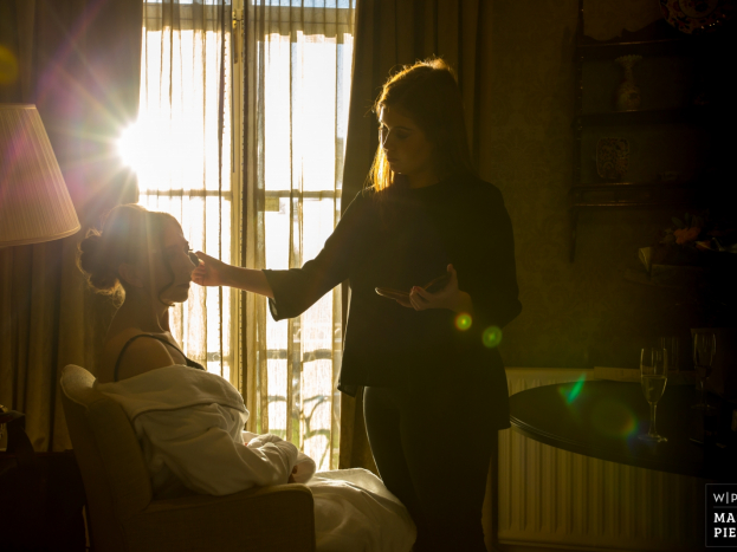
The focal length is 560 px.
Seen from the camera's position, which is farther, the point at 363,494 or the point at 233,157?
the point at 233,157

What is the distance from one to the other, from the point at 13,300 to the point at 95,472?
1.55 m

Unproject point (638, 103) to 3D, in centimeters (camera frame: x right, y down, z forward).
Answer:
(109, -70, 226)

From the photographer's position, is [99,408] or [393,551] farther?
[393,551]

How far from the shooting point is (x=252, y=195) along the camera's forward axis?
242 centimetres

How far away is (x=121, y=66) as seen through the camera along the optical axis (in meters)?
2.35

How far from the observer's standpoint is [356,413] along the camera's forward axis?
236 centimetres

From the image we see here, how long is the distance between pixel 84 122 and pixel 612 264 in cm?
231

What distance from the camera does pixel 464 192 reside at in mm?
1419

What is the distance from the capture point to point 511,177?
2.46 meters

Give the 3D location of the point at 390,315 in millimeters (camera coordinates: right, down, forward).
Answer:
(56, 97, 1398)

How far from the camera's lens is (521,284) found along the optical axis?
2.48 meters

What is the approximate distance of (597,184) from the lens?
7.40 feet

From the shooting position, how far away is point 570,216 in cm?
239

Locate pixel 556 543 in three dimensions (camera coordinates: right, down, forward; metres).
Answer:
(0.75, 1.07, 2.25)

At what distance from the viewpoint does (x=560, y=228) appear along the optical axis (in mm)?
2450

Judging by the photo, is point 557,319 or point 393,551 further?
point 557,319

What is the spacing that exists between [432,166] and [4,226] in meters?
1.18

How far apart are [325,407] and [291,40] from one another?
1572 mm

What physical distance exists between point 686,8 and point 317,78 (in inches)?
58.5

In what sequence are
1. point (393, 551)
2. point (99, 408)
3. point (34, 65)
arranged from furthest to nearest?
1. point (34, 65)
2. point (393, 551)
3. point (99, 408)

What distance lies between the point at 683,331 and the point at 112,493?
2.18m

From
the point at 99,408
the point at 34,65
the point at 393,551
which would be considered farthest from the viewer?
the point at 34,65
